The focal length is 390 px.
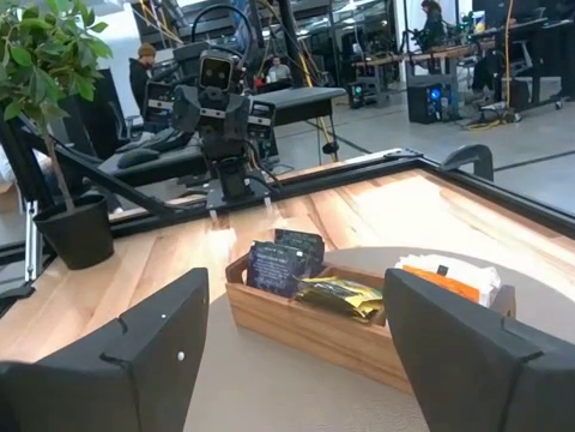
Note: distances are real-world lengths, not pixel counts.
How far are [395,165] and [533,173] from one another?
266.3cm

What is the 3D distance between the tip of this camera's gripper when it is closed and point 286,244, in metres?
0.301

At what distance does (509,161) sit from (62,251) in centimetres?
343.5

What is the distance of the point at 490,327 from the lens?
0.239 ft

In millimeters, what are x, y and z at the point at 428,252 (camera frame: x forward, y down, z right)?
(479, 44, 169)

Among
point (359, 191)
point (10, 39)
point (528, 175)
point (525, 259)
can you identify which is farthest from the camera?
point (528, 175)

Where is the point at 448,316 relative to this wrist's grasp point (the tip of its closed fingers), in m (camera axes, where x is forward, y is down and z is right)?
(-0.031, 0.000, 0.028)

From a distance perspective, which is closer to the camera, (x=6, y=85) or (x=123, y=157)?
(x=6, y=85)

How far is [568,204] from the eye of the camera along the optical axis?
2.377 meters

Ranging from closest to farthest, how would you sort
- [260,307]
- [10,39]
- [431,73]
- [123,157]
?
[260,307] → [10,39] → [123,157] → [431,73]

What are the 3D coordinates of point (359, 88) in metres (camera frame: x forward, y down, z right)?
(5.874, -1.904, 1.069)

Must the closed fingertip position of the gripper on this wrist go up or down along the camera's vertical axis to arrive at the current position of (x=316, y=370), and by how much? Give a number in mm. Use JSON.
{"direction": "down", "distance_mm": 111}

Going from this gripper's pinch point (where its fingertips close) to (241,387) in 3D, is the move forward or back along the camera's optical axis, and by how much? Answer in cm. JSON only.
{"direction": "forward", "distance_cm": 21.3}

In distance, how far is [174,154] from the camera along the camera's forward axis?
3.627ft

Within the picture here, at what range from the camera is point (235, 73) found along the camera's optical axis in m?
0.551

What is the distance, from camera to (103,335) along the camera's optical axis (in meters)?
0.065

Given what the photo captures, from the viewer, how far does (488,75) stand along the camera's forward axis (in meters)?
4.681

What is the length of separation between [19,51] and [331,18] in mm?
5350

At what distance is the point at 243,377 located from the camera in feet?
1.089

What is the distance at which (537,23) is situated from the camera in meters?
4.246

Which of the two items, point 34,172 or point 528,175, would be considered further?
point 528,175

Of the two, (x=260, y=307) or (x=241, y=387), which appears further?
(x=260, y=307)

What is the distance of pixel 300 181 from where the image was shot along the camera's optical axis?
0.812 m

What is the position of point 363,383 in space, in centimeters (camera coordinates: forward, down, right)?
(30.6, 13.1, 5.9)

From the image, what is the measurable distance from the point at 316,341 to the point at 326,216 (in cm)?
32.5

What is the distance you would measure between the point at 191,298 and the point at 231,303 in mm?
331

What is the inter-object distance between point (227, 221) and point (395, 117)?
535.5 cm
